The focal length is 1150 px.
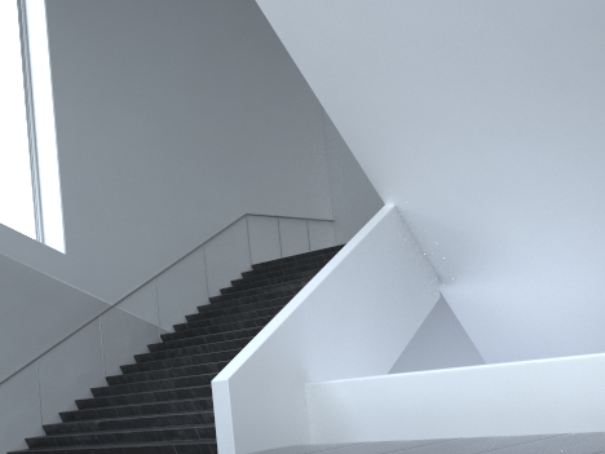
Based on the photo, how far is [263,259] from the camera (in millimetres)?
25164

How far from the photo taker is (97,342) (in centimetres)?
2086

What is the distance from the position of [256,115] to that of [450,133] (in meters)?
10.7

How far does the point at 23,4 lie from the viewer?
2138 cm

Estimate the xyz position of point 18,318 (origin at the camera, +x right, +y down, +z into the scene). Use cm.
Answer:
(-461, 151, 1953)

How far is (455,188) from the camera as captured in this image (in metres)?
16.8

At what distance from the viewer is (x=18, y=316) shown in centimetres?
1953

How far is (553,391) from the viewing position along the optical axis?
11604 millimetres

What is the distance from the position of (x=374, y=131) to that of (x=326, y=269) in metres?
2.22

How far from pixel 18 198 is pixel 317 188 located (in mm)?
8448

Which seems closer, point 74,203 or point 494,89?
point 494,89

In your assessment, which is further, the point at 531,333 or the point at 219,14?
the point at 219,14

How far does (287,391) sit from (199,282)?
925 cm

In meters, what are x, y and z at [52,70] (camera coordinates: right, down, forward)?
(-4.39, -2.77, 20.99)

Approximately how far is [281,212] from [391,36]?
38.9 feet

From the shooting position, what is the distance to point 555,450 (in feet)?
24.3

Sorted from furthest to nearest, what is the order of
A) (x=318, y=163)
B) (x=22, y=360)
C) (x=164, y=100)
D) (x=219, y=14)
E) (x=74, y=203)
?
(x=318, y=163), (x=219, y=14), (x=164, y=100), (x=74, y=203), (x=22, y=360)

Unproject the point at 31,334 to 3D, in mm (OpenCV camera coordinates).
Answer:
(-4446, 1779, 19692)

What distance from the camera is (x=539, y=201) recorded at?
15671 millimetres

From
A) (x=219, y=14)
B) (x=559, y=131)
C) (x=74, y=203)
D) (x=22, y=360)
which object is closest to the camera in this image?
(x=559, y=131)

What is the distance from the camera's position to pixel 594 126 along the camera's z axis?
1344 centimetres

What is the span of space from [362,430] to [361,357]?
8.50 feet
